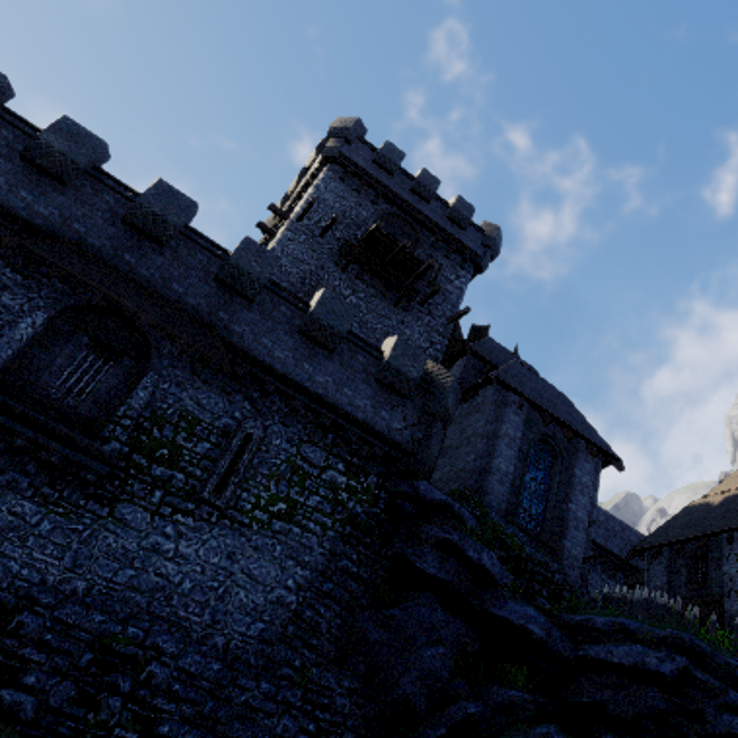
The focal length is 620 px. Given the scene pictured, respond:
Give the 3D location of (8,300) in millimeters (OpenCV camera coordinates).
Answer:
(-9030, -1876, 17651)

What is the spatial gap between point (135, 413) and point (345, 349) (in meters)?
6.62

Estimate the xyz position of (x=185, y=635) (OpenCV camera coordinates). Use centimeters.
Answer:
(-420, 633, 1674)

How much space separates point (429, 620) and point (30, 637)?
9527 millimetres

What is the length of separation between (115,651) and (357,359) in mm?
10134

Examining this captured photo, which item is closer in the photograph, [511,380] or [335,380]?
[335,380]

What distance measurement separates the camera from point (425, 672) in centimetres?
1754

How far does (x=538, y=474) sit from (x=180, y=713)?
46.4 ft

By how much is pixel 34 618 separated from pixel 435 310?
70.5ft

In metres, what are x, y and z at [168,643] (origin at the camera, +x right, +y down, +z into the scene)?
(-4.44, 6.27, 16.19)

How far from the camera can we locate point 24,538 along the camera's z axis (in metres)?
16.0

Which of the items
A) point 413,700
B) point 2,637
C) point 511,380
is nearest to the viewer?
point 2,637

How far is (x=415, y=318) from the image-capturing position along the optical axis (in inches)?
1233

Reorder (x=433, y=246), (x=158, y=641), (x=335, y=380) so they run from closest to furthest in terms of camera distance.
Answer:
(x=158, y=641) → (x=335, y=380) → (x=433, y=246)

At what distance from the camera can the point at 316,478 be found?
19.7 metres

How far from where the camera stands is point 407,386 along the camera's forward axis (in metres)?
21.5

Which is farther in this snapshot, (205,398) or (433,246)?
(433,246)

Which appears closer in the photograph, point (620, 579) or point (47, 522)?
point (47, 522)

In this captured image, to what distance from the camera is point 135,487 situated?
17.4 meters

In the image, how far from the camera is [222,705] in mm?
16215

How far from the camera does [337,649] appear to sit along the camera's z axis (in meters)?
18.0

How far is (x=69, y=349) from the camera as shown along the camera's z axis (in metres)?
18.2

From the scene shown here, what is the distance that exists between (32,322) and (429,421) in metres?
11.9
